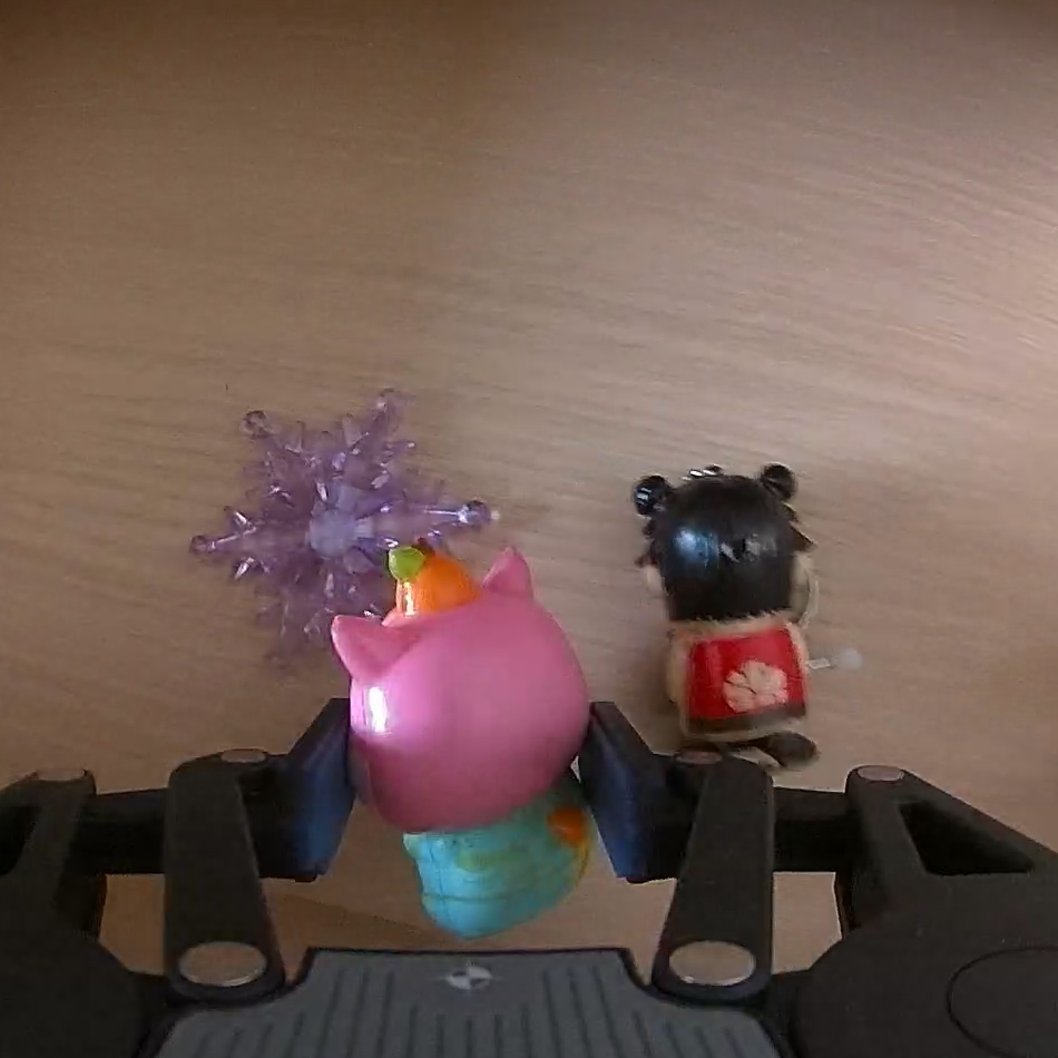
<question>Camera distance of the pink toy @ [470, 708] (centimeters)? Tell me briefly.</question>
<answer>The pink toy @ [470, 708] appears at a camera distance of 10.9 centimeters.</answer>
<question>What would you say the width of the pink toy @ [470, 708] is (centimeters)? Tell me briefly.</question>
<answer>The breadth of the pink toy @ [470, 708] is about 3.4 centimeters.</answer>
